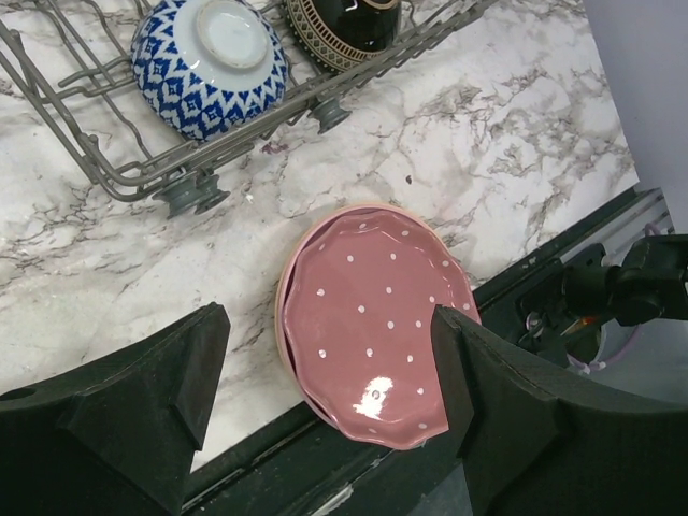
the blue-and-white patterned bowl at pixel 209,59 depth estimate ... 27.9 centimeters
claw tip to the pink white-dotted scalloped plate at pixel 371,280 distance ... 22.3 centimeters
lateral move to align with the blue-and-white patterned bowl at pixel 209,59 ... left 8.6 centimeters
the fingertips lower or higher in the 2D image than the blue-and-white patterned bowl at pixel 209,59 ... lower
